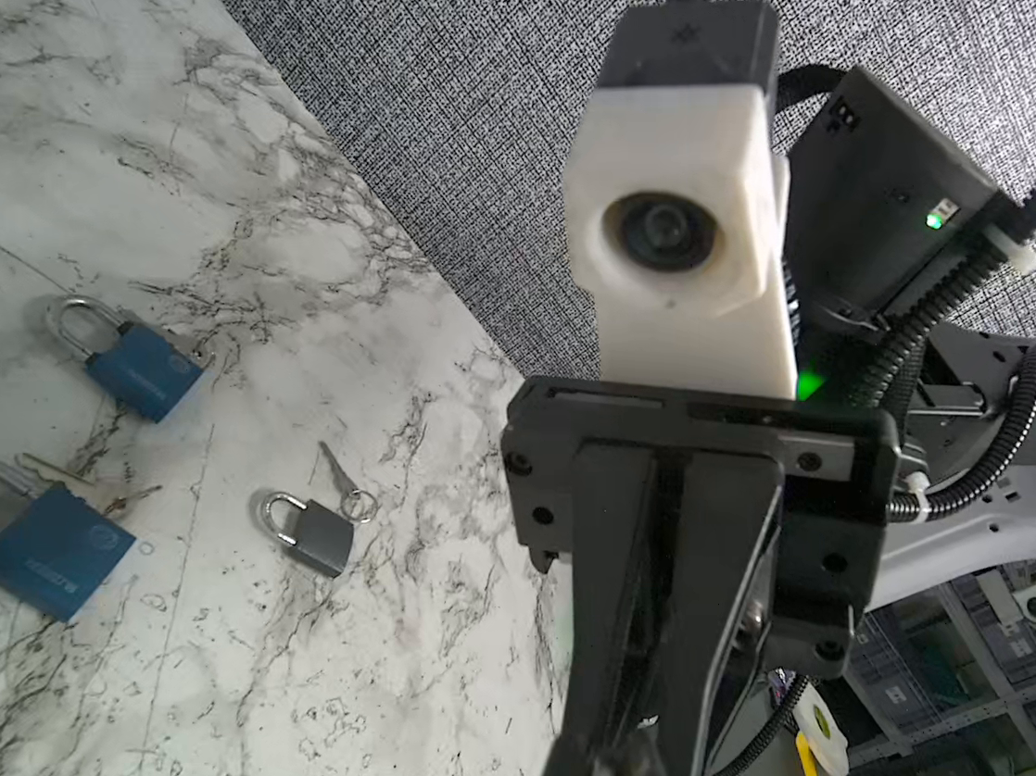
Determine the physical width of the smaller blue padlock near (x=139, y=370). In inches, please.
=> 1.2 inches
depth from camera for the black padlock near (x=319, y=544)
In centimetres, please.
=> 32.4 centimetres
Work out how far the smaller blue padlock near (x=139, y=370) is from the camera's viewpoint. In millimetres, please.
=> 286 millimetres
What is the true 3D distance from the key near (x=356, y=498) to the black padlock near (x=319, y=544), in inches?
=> 2.1 inches
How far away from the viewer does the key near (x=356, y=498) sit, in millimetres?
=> 376 millimetres
